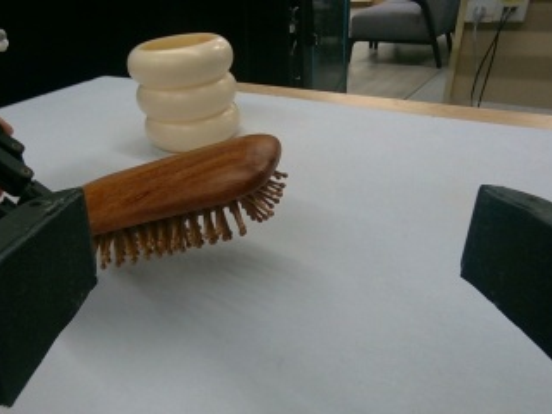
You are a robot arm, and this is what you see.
**Question:** Is the office chair at column 394, row 26 more in the foreground than the spot at pixel column 461, row 244?
A) No B) Yes
**Answer:** A

**Question:** How far from the camera would you say the spot at pixel column 114, row 275 is?
A) 23.1cm B) 15.3cm C) 10.1cm
**Answer:** A

**Question:** Are the camera and the spot at pixel column 487, row 252 separated by more than 5.4cm?
A) No B) Yes
**Answer:** B

**Question:** Tell which is farther away: the spot at pixel column 363, row 145 or the spot at pixel column 466, row 316.
A) the spot at pixel column 363, row 145 B) the spot at pixel column 466, row 316
**Answer:** A

